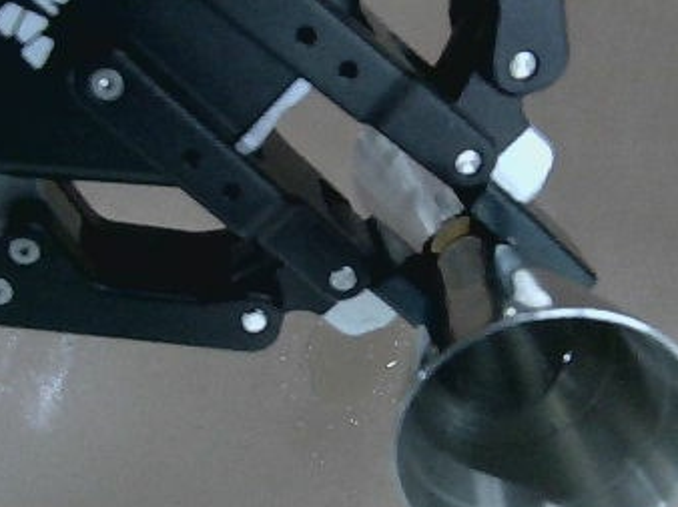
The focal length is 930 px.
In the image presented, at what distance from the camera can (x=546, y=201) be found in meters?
0.368

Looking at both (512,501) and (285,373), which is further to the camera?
(285,373)

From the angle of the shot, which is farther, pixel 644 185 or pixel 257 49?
pixel 644 185

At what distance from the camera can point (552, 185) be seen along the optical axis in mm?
367

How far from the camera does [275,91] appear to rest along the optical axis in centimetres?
14.7

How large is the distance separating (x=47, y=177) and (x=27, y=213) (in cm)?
1.1

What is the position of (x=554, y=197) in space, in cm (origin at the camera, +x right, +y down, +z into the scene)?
(8.4, -2.2, 36.7)

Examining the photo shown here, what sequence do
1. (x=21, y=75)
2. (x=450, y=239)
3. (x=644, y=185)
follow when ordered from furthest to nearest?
(x=644, y=185), (x=450, y=239), (x=21, y=75)

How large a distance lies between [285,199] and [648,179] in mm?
247

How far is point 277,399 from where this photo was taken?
38.0 centimetres

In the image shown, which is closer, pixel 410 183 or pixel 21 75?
pixel 21 75

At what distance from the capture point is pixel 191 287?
168mm

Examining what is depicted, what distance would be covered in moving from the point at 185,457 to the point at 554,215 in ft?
0.592

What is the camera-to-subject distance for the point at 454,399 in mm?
155

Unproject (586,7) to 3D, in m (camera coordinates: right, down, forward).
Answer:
(0.094, -0.094, 0.362)

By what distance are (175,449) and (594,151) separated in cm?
20.8

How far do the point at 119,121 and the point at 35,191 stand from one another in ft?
0.097

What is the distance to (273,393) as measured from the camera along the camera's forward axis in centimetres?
38.0

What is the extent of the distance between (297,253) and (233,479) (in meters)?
0.244

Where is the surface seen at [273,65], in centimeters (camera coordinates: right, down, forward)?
(-1.0, -2.9, 14.4)

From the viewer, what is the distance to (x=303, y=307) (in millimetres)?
172

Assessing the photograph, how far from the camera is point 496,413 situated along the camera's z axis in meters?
0.159

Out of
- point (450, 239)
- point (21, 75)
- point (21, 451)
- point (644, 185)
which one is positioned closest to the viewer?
point (21, 75)
